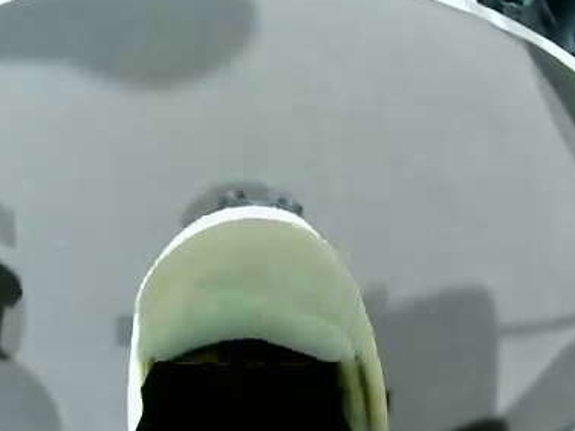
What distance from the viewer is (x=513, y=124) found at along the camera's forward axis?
0.702 ft

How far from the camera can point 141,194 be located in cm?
17.3

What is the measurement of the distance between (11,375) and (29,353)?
0.093 ft

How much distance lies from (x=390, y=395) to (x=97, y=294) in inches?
7.07

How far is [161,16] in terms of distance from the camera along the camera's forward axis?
20.3 centimetres

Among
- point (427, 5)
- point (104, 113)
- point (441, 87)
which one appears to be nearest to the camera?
point (104, 113)

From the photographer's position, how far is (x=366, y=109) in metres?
0.199

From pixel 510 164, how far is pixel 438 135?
0.230 feet

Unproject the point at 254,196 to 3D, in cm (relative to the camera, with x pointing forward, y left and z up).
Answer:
(17.9, 1.8, 1.1)

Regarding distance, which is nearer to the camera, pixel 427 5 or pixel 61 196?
pixel 61 196

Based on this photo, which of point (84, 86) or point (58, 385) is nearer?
point (58, 385)

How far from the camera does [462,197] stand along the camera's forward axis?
19.3 centimetres

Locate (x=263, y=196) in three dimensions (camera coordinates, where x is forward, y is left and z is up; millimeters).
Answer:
(180, 13, 11)

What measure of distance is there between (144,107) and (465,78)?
0.797 ft

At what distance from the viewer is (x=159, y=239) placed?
0.168 metres

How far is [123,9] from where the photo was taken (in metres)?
0.203

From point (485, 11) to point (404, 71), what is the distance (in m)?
0.187

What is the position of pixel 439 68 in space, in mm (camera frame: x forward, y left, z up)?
(216, -123, 114)

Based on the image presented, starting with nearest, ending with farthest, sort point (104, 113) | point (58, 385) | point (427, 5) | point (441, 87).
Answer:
point (58, 385) < point (104, 113) < point (441, 87) < point (427, 5)

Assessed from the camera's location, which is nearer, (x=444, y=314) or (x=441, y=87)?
(x=444, y=314)

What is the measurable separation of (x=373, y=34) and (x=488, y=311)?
0.705ft

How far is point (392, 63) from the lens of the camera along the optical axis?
21.1cm

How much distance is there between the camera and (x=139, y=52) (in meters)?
0.194
